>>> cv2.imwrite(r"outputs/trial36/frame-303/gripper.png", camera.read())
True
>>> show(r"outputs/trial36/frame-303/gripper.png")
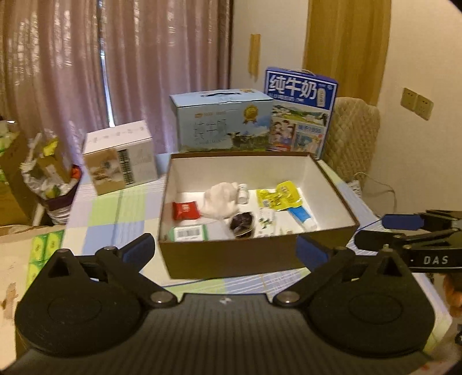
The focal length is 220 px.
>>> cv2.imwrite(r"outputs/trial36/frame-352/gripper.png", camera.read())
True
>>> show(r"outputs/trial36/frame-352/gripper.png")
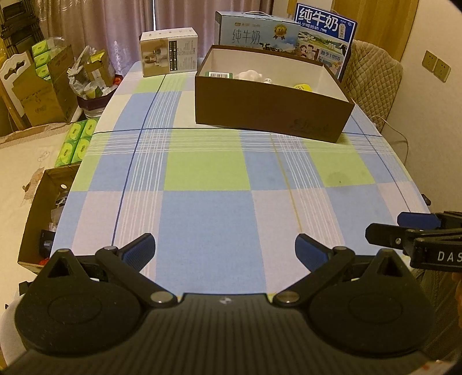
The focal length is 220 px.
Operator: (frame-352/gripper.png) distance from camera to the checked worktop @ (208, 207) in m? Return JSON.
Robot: {"value_m": 0.335}
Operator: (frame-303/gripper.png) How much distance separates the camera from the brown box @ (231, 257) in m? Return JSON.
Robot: {"value_m": 0.319}
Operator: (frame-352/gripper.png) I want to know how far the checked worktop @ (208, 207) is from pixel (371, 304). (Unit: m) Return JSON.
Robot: {"value_m": 0.297}
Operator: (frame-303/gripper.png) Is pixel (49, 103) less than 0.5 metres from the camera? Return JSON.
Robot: {"value": false}
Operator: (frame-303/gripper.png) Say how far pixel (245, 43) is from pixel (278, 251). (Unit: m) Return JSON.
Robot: {"value_m": 1.093}
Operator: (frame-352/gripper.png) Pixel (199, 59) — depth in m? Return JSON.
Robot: {"value_m": 0.716}
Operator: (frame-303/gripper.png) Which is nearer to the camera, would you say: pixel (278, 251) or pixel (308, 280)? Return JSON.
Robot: {"value": "pixel (308, 280)"}
